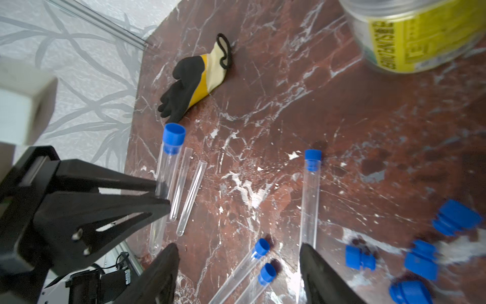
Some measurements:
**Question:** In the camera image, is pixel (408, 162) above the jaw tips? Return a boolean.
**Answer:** True.

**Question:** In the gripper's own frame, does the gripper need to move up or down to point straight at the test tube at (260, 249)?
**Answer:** Down.

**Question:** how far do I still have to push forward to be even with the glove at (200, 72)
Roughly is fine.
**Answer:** Approximately 31 cm.

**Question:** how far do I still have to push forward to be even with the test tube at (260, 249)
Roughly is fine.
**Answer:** Approximately 7 cm.

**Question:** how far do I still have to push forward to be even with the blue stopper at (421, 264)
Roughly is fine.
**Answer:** Approximately 1 cm.

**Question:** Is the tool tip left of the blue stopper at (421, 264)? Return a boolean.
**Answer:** True

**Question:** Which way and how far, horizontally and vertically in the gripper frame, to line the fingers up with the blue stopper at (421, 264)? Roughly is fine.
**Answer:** 12 cm to the right, then 3 cm down.

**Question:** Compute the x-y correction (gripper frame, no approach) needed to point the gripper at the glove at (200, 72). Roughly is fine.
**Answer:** 8 cm to the left, then 7 cm up.

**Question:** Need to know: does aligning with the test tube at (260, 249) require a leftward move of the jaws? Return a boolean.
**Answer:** False

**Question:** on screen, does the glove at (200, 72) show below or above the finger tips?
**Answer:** Above.

